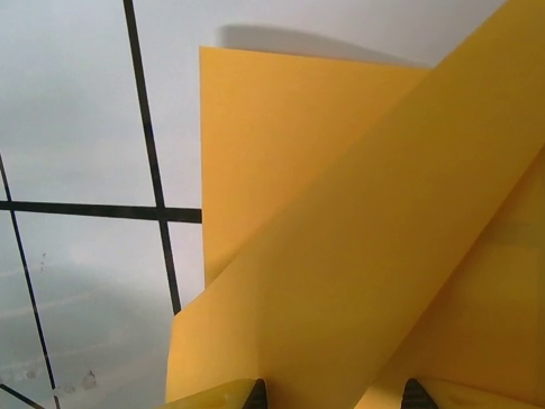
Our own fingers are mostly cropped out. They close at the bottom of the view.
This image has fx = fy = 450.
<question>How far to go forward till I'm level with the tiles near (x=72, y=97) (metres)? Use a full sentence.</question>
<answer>The tiles near (x=72, y=97) lies ahead of the gripper tips, along the gripper axis, by 0.073 m.</answer>
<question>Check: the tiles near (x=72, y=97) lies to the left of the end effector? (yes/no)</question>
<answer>Yes</answer>
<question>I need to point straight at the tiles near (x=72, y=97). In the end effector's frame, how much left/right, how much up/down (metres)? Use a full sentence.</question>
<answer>The in-plane displacement from the gripper axis to the tiles near (x=72, y=97) amounts to 0.082 m left and 0.050 m up.</answer>
